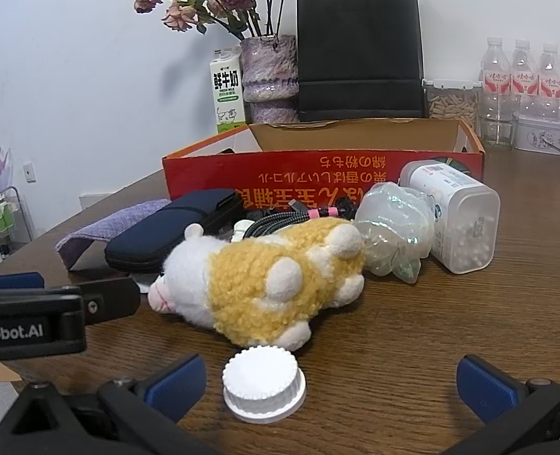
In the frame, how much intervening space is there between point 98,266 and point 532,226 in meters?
0.435

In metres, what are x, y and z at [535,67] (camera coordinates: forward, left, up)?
(0.643, -0.530, 0.366)

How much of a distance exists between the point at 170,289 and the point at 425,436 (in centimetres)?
17.0

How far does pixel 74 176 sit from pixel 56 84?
38.4cm

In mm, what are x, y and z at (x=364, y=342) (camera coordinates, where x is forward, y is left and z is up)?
(210, -47, -66)

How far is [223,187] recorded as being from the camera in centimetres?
40.5

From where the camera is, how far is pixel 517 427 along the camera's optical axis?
5.9 cm

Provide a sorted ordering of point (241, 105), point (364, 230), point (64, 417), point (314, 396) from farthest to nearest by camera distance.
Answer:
point (241, 105)
point (364, 230)
point (314, 396)
point (64, 417)

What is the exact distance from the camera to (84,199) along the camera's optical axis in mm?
1408

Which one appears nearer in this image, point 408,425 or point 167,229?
point 408,425

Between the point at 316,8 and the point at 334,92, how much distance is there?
0.194 m

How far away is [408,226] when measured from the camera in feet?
0.784

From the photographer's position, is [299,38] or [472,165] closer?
[472,165]

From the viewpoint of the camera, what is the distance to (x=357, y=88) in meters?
0.746

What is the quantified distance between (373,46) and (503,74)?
0.914 feet

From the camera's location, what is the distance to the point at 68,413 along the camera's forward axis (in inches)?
2.67

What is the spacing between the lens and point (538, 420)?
5.9cm

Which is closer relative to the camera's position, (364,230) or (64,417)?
(64,417)

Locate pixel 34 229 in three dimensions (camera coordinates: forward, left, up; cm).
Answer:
(167.4, 125.4, 2.5)

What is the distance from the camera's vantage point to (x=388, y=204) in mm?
255

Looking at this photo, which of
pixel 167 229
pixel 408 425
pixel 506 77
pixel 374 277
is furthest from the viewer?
pixel 506 77

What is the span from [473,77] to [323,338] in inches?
30.18

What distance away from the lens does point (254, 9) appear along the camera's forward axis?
0.734 m
